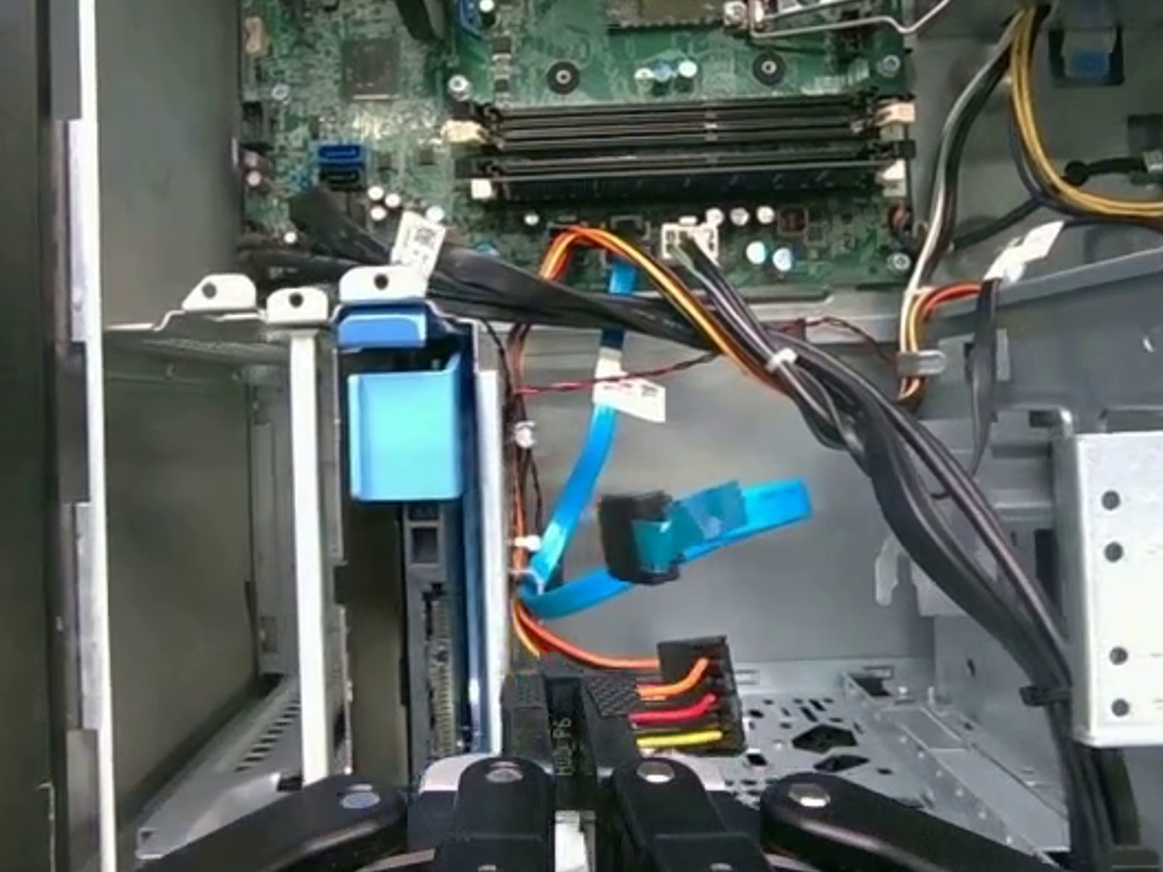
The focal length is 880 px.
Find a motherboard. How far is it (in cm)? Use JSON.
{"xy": [509, 40], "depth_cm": 32.0}
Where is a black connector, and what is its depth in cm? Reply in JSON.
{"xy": [681, 655], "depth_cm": 18.6}
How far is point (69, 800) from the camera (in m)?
0.167
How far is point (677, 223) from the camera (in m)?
0.312
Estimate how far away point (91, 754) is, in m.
0.170
